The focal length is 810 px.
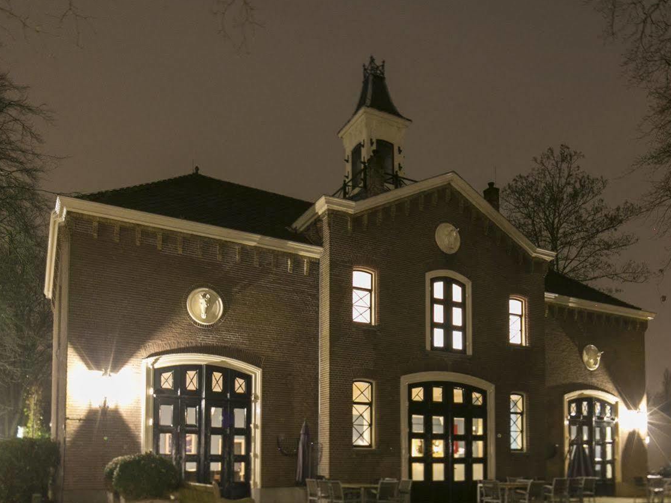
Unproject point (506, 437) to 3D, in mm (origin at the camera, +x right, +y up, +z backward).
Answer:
(5066, -5522, -23852)

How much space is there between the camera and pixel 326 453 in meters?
20.3

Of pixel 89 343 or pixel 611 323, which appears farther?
pixel 611 323

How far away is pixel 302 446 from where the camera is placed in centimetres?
1978

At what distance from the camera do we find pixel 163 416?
19.0 metres

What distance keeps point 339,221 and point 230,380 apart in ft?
16.6

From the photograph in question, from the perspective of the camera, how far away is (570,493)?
2202 cm

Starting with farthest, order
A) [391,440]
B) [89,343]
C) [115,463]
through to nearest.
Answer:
[391,440] > [89,343] > [115,463]

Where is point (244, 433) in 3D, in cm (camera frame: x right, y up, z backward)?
(-224, -450, -2006)

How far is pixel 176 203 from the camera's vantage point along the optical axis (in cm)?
2092

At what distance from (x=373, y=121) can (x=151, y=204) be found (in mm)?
8467

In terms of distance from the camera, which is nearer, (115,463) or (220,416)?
(115,463)

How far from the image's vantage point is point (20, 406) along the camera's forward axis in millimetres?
44996

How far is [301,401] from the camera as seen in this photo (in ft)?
68.8

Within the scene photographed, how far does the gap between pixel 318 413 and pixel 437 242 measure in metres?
6.06

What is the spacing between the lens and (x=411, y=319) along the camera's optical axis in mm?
22605

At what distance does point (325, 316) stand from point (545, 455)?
8.99m

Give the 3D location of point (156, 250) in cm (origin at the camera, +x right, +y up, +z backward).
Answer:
(-422, 1, -1926)

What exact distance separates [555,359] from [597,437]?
3355mm

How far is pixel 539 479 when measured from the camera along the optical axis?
79.4ft

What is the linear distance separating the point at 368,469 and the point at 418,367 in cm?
323

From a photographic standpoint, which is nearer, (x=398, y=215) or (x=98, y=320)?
(x=98, y=320)

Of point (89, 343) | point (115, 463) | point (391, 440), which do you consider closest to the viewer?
point (115, 463)
